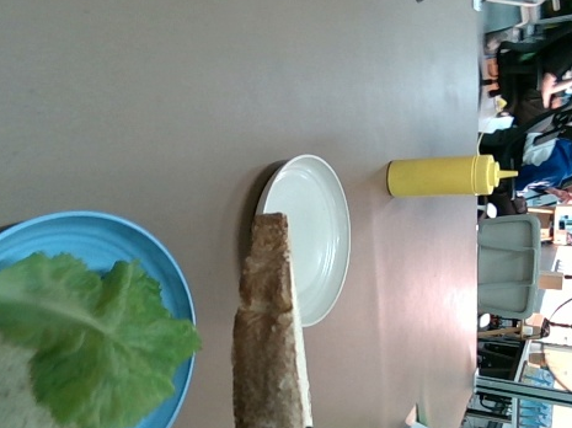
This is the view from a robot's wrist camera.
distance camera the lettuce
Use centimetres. About 32.1 cm.
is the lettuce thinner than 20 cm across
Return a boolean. True
